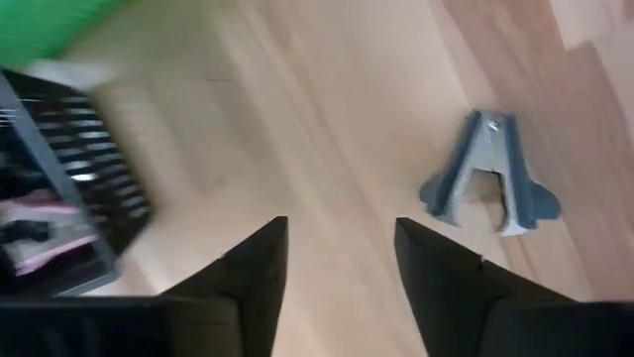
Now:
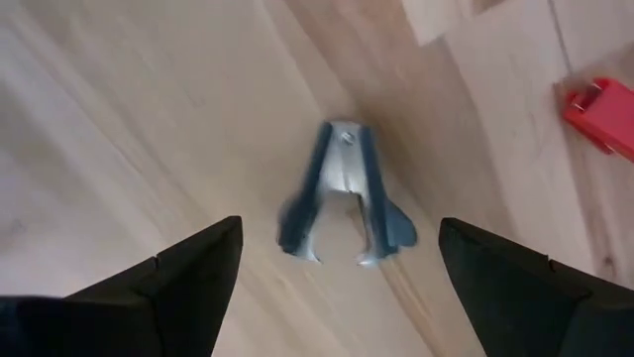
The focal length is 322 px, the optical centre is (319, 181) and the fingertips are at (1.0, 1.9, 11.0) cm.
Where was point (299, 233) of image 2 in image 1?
[444, 203]
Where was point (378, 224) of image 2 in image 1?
[519, 200]
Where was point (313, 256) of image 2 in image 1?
[454, 222]
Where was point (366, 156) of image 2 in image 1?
[509, 141]
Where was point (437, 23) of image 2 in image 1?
[586, 31]
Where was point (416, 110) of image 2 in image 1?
[557, 108]
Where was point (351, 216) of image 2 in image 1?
[490, 190]
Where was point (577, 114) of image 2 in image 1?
out of view
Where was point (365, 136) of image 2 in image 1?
[509, 124]
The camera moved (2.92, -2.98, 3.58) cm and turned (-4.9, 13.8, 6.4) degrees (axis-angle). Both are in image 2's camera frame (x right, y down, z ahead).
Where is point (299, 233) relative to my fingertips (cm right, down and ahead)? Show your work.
Same point in image 1: (444, 203)
Lens distortion: small
Without the rotation = (444, 203) rotated by (4.9, -13.8, -6.4) degrees = (361, 166)
Parallax in y = 166 - 233 = -67 px
Pixels from centre = 166 - 181 = -15 px
Depth = (focal length * move down - pixels from centre * move ahead) / parallax = (322 * (-2.98) - (-15) * 3.58) / (-67) = (-959.56 - (-53.7)) / (-67) = -905.86 / (-67) = 13.5 cm
Right of the camera = (x - centre x) * depth / focal length = (299 - 319) * 13.5 / 322 = -0.8 cm
Down from the camera = (y - centre y) * depth / focal length = (233 - 181) * 13.5 / 322 = 2.2 cm
From the fingertips = (right, down, depth) - fingertips = (-0.8, 2.2, 13.5) - (1.0, 1.9, 11.0) = (-1.8, 0.3, 2.5) cm
Between the fingers? no
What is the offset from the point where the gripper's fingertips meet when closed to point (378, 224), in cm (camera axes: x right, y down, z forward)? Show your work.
Same point in image 1: (519, 200)
Lens distortion: small
Without the rotation = (519, 200) rotated by (4.9, -13.8, -6.4) degrees = (423, 156)
Parallax in y = 156 - 224 = -68 px
Pixels from centre = 156 - 181 = -25 px
Depth = (focal length * move down - pixels from centre * move ahead) / parallax = (322 * (-2.98) - (-25) * 3.58) / (-68) = (-959.56 - (-89.5)) / (-68) = -870.06 / (-68) = 12.8 cm
Right of the camera = (x - centre x) * depth / focal length = (378 - 319) * 12.8 / 322 = 2.3 cm
Down from the camera = (y - centre y) * depth / focal length = (224 - 181) * 12.8 / 322 = 1.7 cm
From the fingertips = (right, down, depth) - fingertips = (2.3, 1.7, 12.8) - (1.0, 1.9, 11.0) = (1.3, -0.2, 1.8) cm
Between the fingers? no
